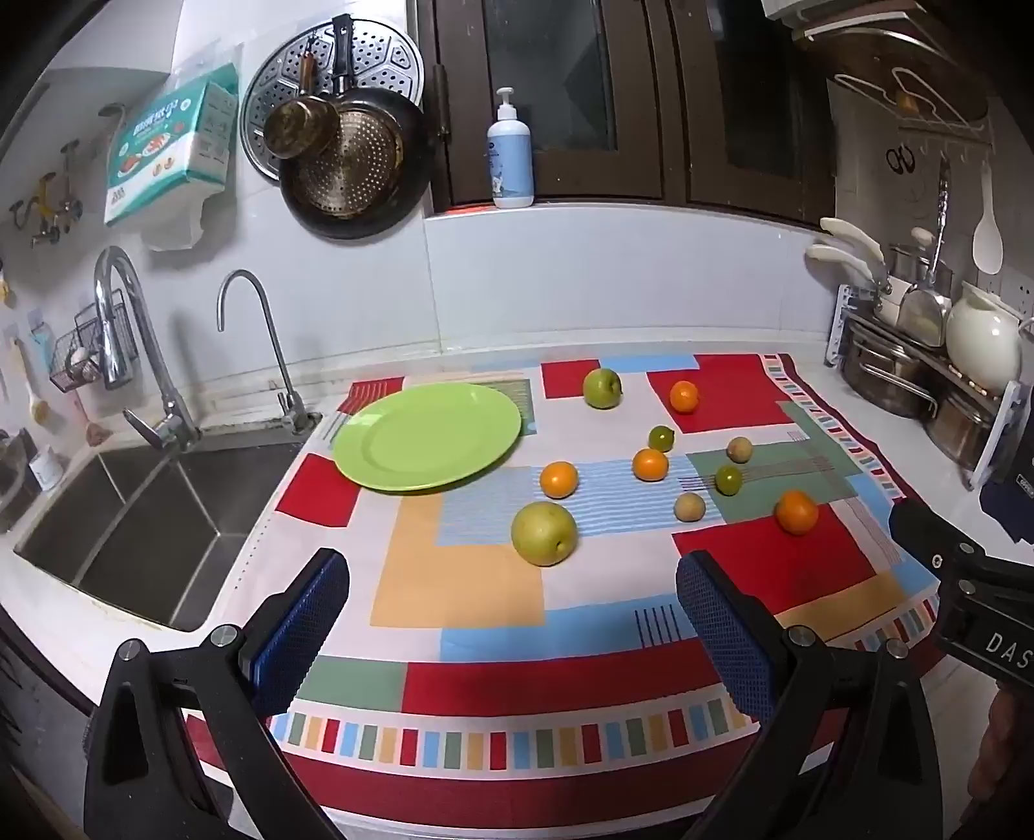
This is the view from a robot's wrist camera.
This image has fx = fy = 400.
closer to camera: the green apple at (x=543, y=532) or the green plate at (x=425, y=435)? It looks like the green apple is nearer.
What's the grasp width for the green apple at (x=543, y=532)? I'd estimate 4.8 centimeters.
